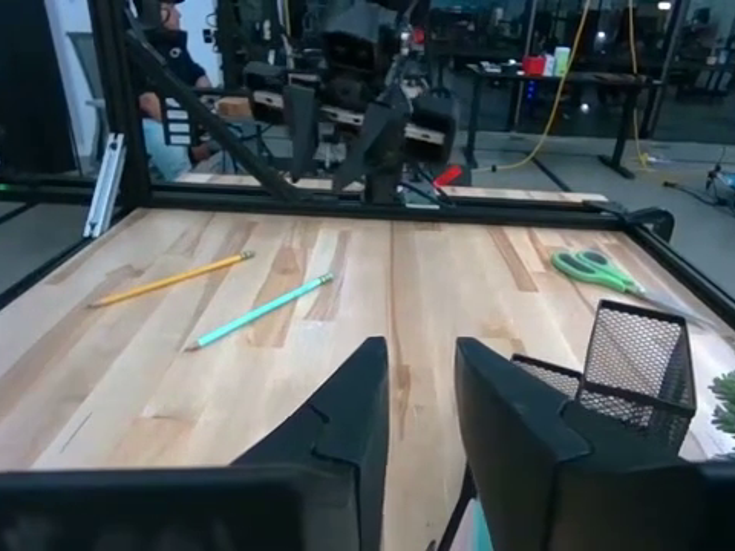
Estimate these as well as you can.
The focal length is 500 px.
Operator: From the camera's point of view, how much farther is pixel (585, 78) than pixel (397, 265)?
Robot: 3008 mm.
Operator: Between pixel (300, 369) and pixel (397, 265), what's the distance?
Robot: 221 mm.
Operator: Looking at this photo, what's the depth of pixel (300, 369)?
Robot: 415 mm.
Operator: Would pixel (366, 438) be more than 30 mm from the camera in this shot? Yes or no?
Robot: Yes.
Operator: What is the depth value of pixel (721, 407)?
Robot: 272 mm.
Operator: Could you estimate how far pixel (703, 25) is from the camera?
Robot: 3924 mm.
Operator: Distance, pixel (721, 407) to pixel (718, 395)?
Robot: 8 mm.
